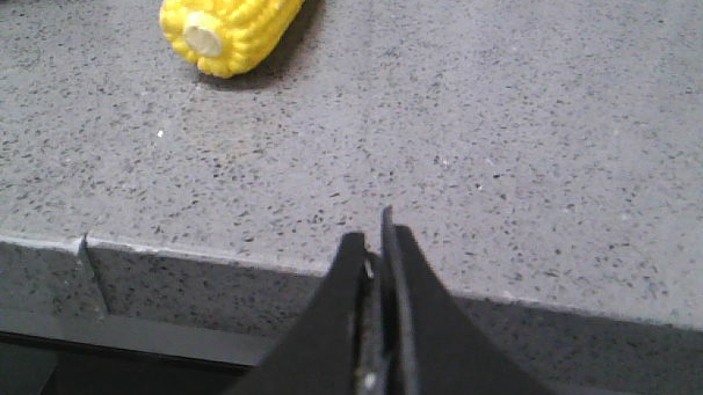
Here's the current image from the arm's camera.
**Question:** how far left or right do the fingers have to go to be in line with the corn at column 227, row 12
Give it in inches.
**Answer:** Measured left/right from the fingertips, the corn at column 227, row 12 sits 2.5 inches to the left.

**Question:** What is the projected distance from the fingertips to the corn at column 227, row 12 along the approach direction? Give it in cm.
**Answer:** In the gripper's forward direction, the gap from the tips to the corn at column 227, row 12 measures 14.5 centimetres.

